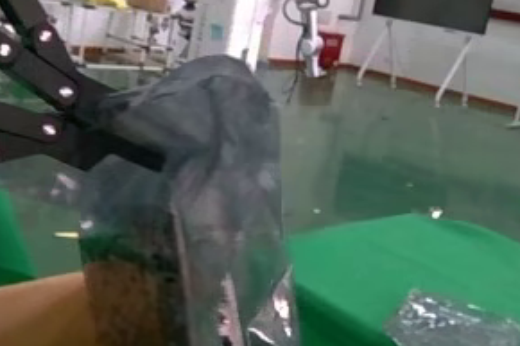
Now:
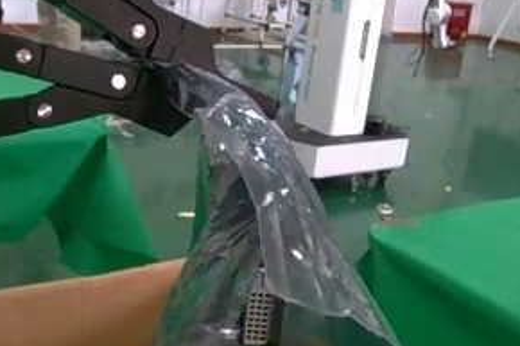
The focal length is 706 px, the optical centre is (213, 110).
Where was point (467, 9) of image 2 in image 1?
[339, 40]
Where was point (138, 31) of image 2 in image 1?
[65, 91]
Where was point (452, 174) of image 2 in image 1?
[322, 197]
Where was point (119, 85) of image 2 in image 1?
[49, 132]
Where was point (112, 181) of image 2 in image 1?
out of view
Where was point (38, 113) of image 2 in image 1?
out of view
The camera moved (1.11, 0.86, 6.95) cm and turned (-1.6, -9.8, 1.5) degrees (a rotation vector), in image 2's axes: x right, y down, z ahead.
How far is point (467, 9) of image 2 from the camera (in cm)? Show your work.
In image 1: (339, 40)
Lens distortion: small
Corrected for the turn = (339, 40) rotated by (1.6, 9.8, -1.5) degrees = (467, 11)
Parallax in y = 11 − 9 = 2 px, too small to triangulate
Estimated depth ≈ 767.1 cm
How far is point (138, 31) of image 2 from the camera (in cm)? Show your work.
In image 1: (65, 91)
Lens distortion: small
Corrected for the turn = (65, 91) rotated by (1.6, 9.8, -1.5) degrees = (187, 74)
Parallax in x = 187 − 138 = 49 px
Pixels from centre = 187 − 213 = -26 px
Depth = (focal length × move right − pixels from centre × move ahead) / parallax = (706 × 1.11 − (-26) × 6.95) / 49 = (783.66 − (-180.7)) / 49 = 964.36 / 49 = 19.7 cm
